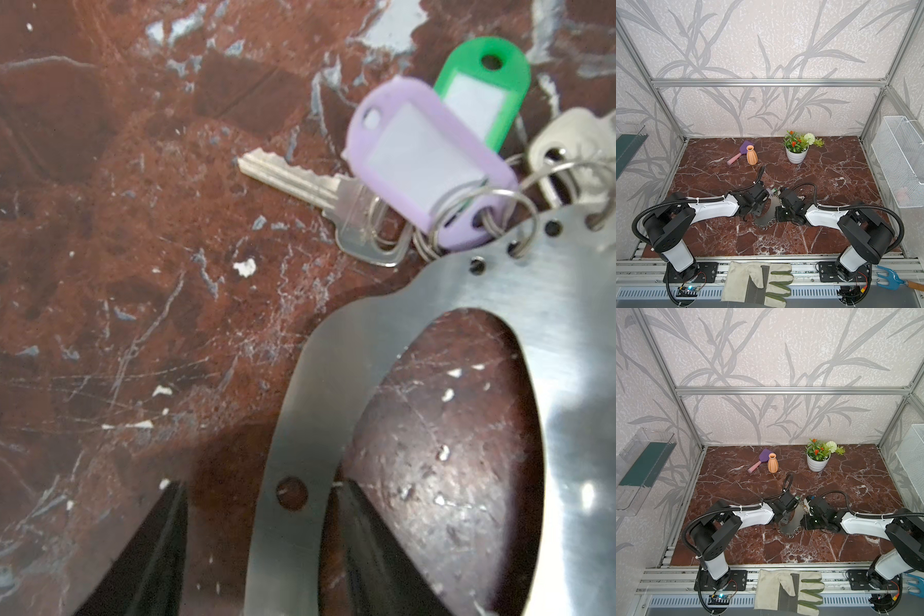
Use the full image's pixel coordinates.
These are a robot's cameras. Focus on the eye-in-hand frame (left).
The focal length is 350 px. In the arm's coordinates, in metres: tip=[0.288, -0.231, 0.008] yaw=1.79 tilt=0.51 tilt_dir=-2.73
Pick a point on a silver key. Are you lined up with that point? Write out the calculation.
Silver key: pixel (294, 176)
Going straight down, the gripper lands at: (260, 496)
Gap right in the picture ~ 0.010 m
Gap up in the picture ~ 0.086 m
Picture right, in the arm's axes = (cos(yaw), sin(yaw)) = (cos(1.79), sin(1.79)) = (-0.217, 0.976)
Picture up, in the arm's axes = (-sin(yaw), cos(yaw)) = (-0.976, -0.217)
Move = gap right * picture right + gap up * picture up = 0.010 * (-0.217, 0.976) + 0.086 * (-0.976, -0.217) = (-0.086, -0.009) m
Target = tip + move = (0.288, -0.231) + (-0.086, -0.009) = (0.202, -0.240) m
Length of the move = sqrt((-0.086)**2 + (-0.009)**2) = 0.086 m
Lined up (within 0.02 m)? 0.086 >= 0.02, so no
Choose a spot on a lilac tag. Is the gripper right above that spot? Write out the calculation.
Lilac tag: pixel (427, 160)
Going straight down, the gripper lands at: (260, 496)
Gap right in the picture ~ 0.042 m
Gap up in the picture ~ 0.082 m
Picture right, in the arm's axes = (cos(yaw), sin(yaw)) = (cos(1.79), sin(1.79)) = (-0.217, 0.976)
Picture up, in the arm's axes = (-sin(yaw), cos(yaw)) = (-0.976, -0.217)
Move = gap right * picture right + gap up * picture up = 0.042 * (-0.217, 0.976) + 0.082 * (-0.976, -0.217) = (-0.089, 0.023) m
Target = tip + move = (0.288, -0.231) + (-0.089, 0.023) = (0.199, -0.208) m
Length of the move = sqrt((-0.089)**2 + 0.023**2) = 0.092 m
Lined up (within 0.02 m)? 0.092 >= 0.02, so no
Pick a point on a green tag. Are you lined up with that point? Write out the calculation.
Green tag: pixel (480, 90)
Going straight down, the gripper lands at: (260, 496)
Gap right in the picture ~ 0.058 m
Gap up in the picture ~ 0.102 m
Picture right, in the arm's axes = (cos(yaw), sin(yaw)) = (cos(1.79), sin(1.79)) = (-0.217, 0.976)
Picture up, in the arm's axes = (-sin(yaw), cos(yaw)) = (-0.976, -0.217)
Move = gap right * picture right + gap up * picture up = 0.058 * (-0.217, 0.976) + 0.102 * (-0.976, -0.217) = (-0.112, 0.034) m
Target = tip + move = (0.288, -0.231) + (-0.112, 0.034) = (0.176, -0.197) m
Length of the move = sqrt((-0.112)**2 + 0.034**2) = 0.117 m
Lined up (within 0.02 m)? 0.117 >= 0.02, so no
